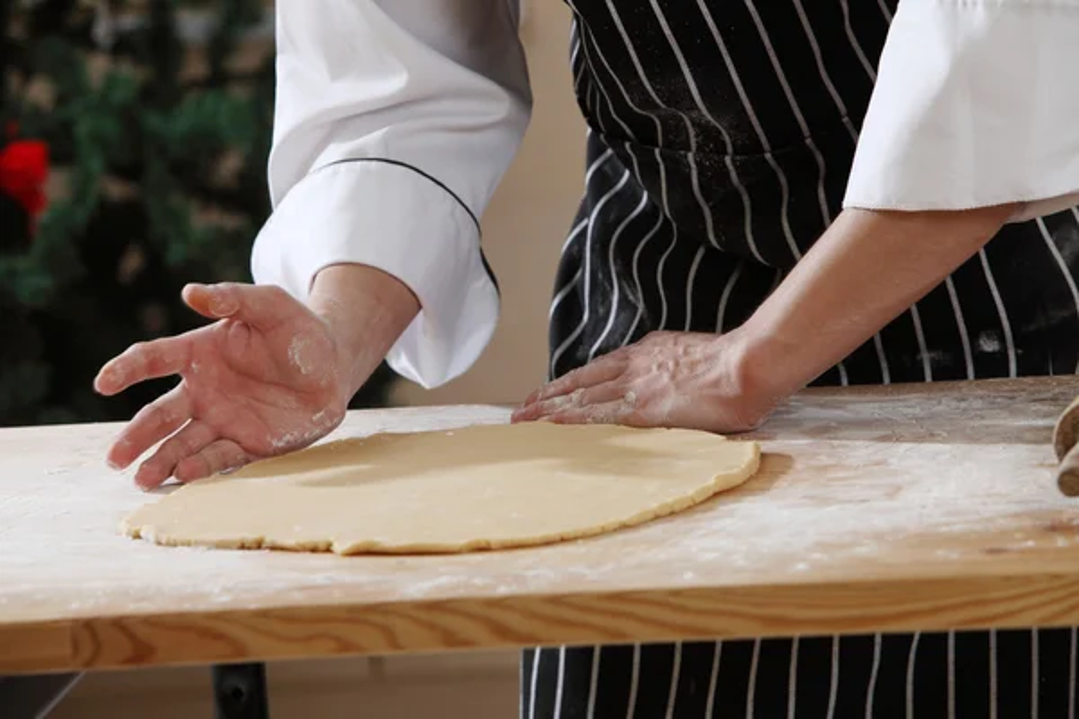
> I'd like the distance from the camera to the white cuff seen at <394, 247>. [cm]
about 152.2 centimeters
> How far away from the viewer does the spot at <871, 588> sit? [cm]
about 109.4 centimeters
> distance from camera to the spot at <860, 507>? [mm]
about 1209 millimeters
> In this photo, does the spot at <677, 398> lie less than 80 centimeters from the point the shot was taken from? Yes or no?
no
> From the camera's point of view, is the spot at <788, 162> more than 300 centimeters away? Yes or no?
no
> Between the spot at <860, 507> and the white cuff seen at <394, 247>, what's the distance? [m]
about 0.441 meters
